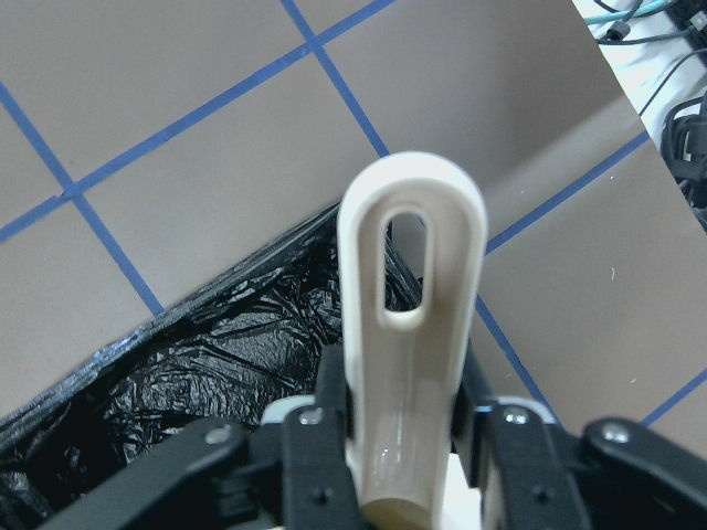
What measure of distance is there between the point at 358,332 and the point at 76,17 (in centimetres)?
44.0

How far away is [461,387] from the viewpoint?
5.23 inches

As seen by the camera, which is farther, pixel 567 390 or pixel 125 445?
pixel 567 390

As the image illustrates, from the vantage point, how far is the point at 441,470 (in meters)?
0.149

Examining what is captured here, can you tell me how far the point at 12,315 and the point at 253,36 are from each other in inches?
12.12

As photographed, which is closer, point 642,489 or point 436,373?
point 642,489

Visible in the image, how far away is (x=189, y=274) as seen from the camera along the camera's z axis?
434 mm

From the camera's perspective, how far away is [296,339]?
0.439 meters

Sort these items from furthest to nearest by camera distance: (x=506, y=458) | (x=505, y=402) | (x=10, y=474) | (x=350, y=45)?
(x=350, y=45), (x=10, y=474), (x=505, y=402), (x=506, y=458)

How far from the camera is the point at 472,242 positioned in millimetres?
115

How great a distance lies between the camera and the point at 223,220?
0.442 m

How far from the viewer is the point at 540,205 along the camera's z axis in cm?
49.0

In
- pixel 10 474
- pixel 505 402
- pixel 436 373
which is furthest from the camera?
pixel 10 474

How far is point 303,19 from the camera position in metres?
0.462

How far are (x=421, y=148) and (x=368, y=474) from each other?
14.42 inches

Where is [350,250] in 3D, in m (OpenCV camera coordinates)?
(-0.002, -0.003, 0.116)

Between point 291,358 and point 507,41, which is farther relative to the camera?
point 507,41

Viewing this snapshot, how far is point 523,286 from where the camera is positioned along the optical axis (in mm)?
483

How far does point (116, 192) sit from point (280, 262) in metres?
0.147

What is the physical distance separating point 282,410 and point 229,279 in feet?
1.047

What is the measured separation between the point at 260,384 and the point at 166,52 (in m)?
0.296

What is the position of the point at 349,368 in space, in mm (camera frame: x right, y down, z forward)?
(-2, 27, 133)

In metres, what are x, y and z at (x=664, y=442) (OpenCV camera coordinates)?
(0.060, 0.035, 0.100)
